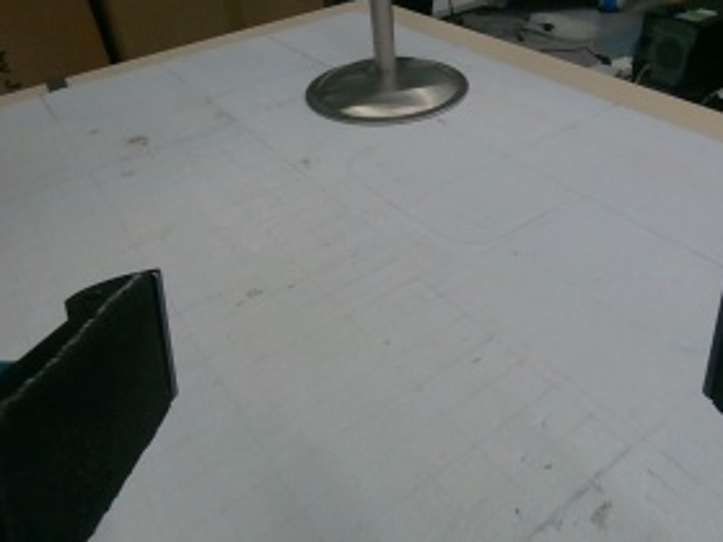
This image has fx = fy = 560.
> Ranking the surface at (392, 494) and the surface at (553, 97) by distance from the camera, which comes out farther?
The surface at (553, 97)
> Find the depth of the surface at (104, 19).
~1848 mm
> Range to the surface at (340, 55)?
~585 mm
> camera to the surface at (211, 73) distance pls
~578 mm
